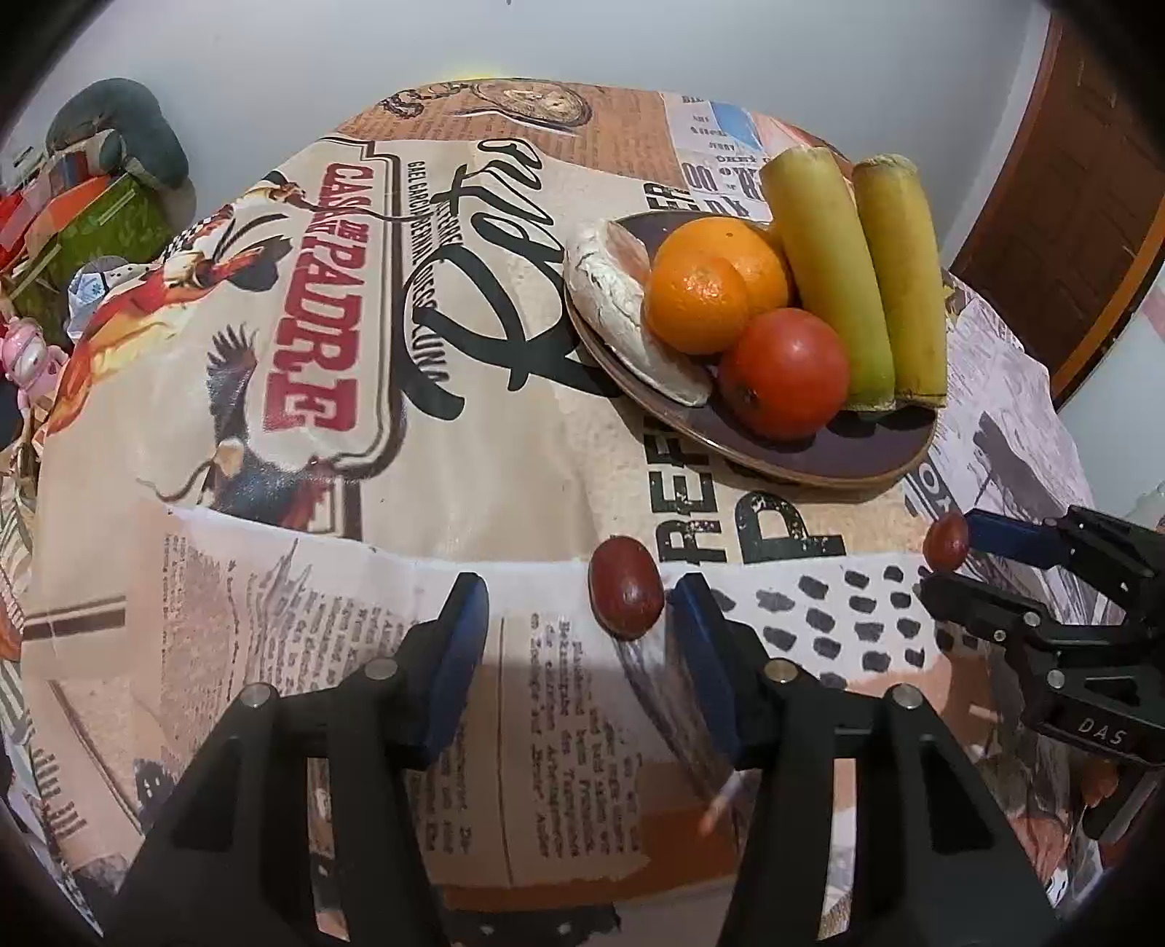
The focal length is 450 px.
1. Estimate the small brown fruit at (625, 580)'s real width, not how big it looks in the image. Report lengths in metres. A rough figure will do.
0.02 m.
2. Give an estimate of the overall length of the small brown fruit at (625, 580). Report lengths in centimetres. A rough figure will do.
3 cm.
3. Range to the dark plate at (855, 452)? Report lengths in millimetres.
158 mm.
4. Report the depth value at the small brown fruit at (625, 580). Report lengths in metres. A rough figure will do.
0.12 m.
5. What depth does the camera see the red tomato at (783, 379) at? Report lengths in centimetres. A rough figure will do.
13 cm.
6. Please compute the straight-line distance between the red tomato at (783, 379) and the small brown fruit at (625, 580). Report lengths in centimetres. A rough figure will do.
8 cm.
